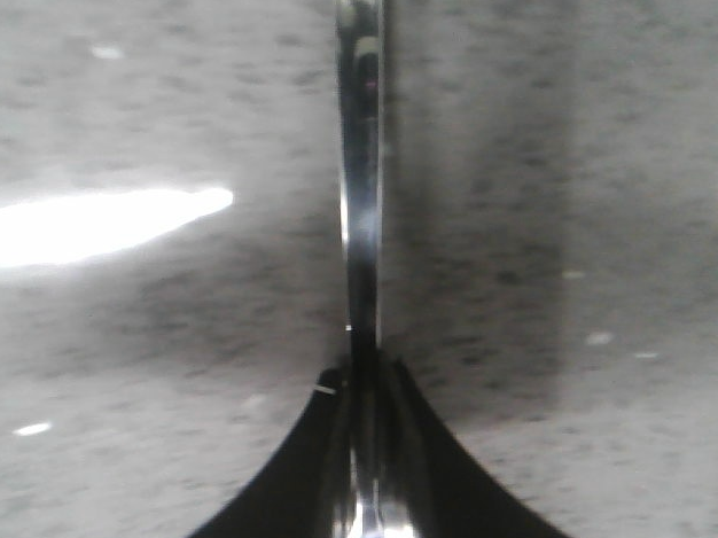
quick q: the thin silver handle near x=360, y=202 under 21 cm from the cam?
yes

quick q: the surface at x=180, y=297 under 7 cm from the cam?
no

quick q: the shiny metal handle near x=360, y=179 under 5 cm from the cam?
no

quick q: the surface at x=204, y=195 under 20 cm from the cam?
yes

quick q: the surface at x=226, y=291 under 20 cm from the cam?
yes

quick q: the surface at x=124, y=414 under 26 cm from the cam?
yes

